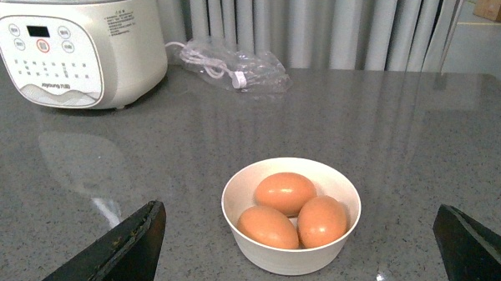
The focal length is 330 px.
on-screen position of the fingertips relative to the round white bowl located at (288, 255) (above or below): above
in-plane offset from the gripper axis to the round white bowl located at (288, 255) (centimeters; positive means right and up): (0.7, -13.2)
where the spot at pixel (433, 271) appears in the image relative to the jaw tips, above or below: below
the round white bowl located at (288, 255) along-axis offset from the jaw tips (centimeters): 9.7
